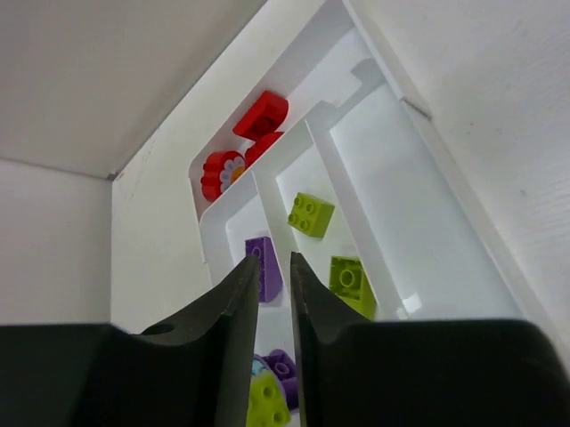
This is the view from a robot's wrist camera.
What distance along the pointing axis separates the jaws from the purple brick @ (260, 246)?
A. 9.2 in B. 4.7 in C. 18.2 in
B

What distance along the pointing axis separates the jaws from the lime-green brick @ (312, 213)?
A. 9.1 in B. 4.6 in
B

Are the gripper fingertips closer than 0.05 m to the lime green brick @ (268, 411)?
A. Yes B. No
B

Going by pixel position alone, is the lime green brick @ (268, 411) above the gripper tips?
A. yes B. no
B

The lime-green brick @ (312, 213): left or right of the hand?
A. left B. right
B

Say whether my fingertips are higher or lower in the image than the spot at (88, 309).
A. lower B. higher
B

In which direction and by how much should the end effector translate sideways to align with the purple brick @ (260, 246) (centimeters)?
Left 2.0 cm

